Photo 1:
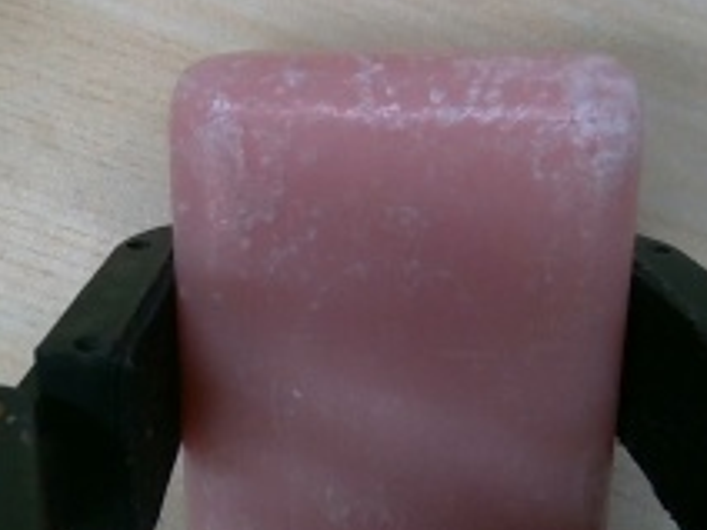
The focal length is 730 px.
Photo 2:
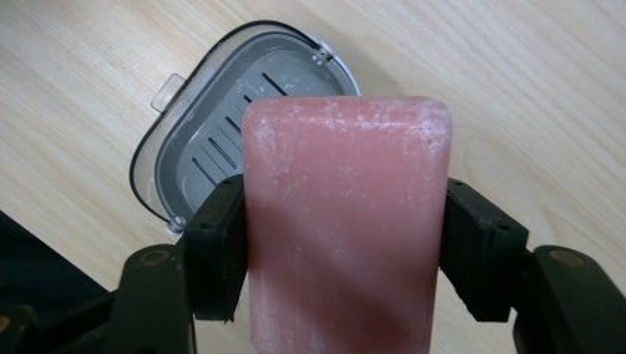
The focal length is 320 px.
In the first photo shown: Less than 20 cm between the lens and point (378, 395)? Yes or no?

Yes

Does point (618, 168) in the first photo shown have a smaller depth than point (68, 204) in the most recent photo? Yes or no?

Yes

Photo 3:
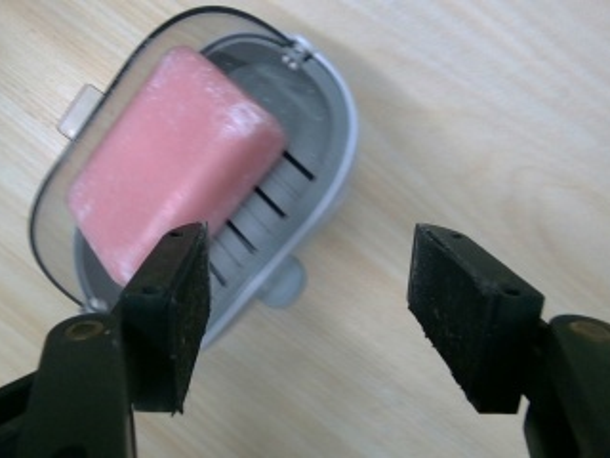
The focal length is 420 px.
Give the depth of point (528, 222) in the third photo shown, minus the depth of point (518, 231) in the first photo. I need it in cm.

11.9

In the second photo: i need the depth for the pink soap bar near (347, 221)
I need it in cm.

7.4

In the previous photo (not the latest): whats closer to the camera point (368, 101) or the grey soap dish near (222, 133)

point (368, 101)

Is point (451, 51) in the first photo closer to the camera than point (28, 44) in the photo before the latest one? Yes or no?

Yes

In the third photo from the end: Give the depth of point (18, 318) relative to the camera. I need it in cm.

11.5

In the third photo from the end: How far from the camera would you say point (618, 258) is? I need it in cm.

6.9

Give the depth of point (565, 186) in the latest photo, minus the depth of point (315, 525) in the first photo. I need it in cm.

10.7

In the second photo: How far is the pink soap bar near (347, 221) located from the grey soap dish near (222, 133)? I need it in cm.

13.2

